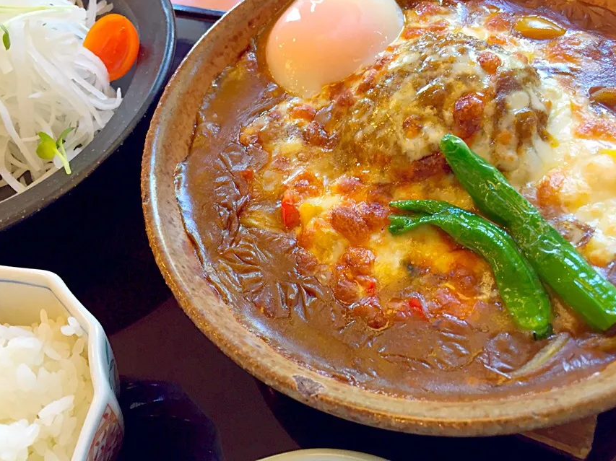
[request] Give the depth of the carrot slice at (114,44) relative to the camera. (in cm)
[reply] The camera is 33.4 centimeters from the carrot slice at (114,44).
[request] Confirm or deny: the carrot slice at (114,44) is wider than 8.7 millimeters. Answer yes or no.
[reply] yes
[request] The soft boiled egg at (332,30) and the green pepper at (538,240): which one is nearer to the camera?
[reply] The green pepper, I think.
